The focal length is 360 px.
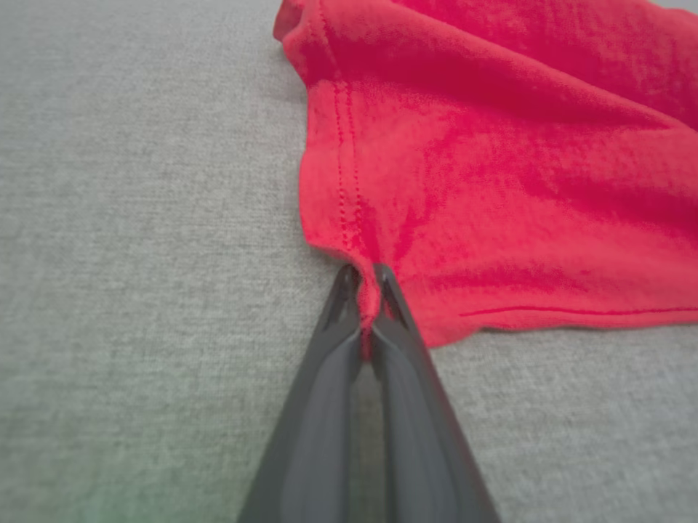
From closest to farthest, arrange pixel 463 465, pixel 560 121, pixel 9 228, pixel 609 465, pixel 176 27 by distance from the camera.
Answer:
pixel 463 465 → pixel 609 465 → pixel 9 228 → pixel 560 121 → pixel 176 27

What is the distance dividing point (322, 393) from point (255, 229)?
5.9 centimetres

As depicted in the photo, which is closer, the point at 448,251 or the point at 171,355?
the point at 171,355

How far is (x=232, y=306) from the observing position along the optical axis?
9.4 centimetres

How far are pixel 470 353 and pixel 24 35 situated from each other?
0.820ft

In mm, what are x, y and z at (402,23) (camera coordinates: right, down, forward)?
(19, -84, 120)

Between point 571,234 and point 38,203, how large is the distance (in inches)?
6.59

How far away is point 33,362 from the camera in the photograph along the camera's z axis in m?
0.085

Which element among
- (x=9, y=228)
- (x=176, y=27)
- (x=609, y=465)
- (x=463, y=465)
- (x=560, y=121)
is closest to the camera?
(x=463, y=465)

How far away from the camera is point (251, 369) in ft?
0.284

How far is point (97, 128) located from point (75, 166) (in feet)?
0.067

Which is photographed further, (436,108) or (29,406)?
(436,108)

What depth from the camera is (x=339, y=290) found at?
0.092 m

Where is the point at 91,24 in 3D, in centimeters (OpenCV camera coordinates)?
(-13.4, -12.4, 18.3)

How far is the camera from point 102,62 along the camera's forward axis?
0.518 ft

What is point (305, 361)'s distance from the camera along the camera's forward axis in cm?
7.1

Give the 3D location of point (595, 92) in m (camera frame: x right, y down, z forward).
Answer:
(0.089, -0.061, 0.119)

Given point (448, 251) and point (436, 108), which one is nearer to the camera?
point (448, 251)

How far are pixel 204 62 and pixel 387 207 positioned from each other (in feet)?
0.390

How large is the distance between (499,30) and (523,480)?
15.2 cm

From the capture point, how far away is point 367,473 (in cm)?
7.7

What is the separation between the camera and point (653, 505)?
75mm

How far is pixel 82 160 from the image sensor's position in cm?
12.1
